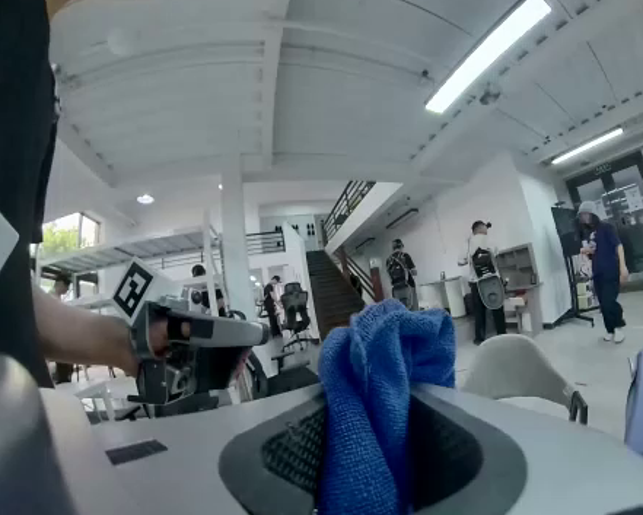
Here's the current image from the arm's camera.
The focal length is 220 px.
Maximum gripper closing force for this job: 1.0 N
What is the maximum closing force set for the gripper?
The maximum gripper closing force is set to 1.0 N.
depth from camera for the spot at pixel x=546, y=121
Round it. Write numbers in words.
one hundred eighty-three centimetres
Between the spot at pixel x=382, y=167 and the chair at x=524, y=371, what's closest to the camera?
the chair at x=524, y=371
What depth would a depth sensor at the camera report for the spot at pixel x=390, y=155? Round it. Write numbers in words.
two hundred ninety-six centimetres
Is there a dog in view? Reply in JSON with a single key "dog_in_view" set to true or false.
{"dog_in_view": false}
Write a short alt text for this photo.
A blue cloth sits in front of the camera in a bright, open indoor space with people and a staircase in the background.
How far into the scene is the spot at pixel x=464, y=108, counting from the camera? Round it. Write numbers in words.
one hundred ninety-seven centimetres
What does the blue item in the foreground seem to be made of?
Soft woven fabric
